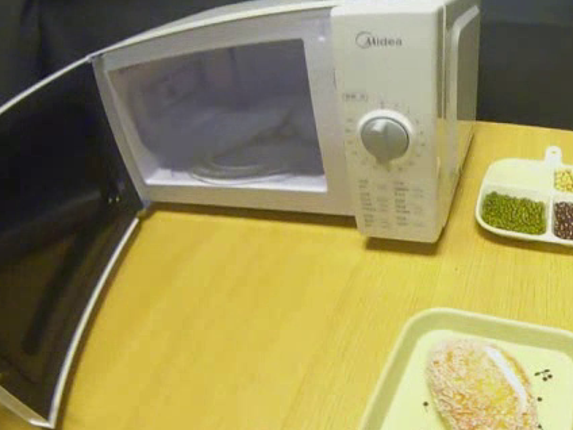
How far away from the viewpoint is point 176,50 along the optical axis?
0.399 m

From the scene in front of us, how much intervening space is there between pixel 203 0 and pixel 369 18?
0.604 metres

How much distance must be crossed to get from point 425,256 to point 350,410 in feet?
0.599

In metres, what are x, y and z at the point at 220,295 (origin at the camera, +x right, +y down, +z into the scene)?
(-0.067, 0.084, 0.414)

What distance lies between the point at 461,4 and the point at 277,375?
386 millimetres

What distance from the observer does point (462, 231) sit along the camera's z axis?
402 mm

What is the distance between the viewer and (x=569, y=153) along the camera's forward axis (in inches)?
18.94

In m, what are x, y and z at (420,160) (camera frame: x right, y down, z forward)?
(0.105, -0.051, 0.330)

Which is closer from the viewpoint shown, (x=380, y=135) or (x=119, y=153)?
(x=380, y=135)

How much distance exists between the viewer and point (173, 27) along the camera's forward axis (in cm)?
39.0

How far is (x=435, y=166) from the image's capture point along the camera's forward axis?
33.2 centimetres

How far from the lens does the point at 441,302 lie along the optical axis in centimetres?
33.5

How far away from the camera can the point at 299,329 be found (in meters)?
0.354

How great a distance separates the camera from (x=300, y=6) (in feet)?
1.024

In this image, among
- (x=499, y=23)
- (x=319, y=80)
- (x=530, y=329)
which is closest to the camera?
(x=530, y=329)

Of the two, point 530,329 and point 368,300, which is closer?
point 530,329

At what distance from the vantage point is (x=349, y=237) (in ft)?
1.434

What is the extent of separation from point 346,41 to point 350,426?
0.308 metres

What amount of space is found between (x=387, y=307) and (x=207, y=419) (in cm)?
18.5

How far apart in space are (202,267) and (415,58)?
311mm

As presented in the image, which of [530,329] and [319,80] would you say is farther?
[319,80]

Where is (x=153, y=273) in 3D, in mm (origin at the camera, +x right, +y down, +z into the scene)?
(-156, 67, 473)

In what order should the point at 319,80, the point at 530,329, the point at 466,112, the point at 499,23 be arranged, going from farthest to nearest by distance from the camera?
1. the point at 499,23
2. the point at 466,112
3. the point at 319,80
4. the point at 530,329
